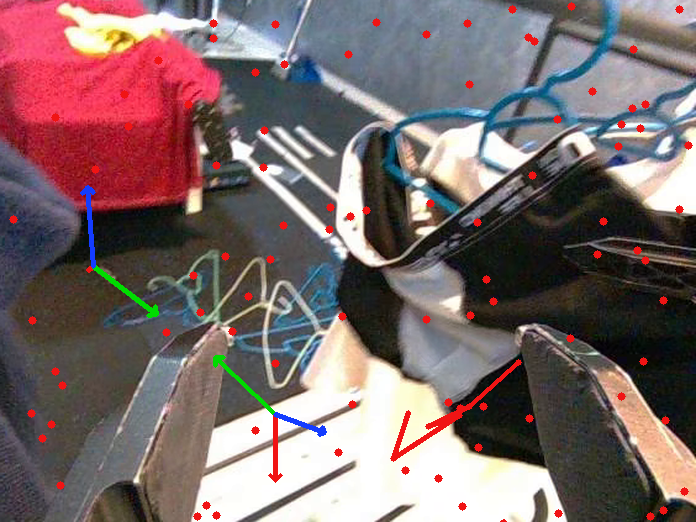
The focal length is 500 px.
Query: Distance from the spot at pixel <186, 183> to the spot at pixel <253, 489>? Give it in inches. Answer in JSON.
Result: {"estimate_in": 28.8}
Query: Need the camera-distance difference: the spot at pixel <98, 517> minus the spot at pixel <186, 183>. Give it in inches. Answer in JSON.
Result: {"estimate_in": -46.6}
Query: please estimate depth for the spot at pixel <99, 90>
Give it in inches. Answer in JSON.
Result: {"estimate_in": 43.9}
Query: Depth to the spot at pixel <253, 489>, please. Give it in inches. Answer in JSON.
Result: {"estimate_in": 35.4}
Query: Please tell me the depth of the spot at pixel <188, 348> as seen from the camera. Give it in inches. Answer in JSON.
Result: {"estimate_in": 3.6}
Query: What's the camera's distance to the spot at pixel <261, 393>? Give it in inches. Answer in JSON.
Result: {"estimate_in": 41.3}
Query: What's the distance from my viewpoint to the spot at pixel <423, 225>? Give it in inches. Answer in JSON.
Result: {"estimate_in": 18.4}
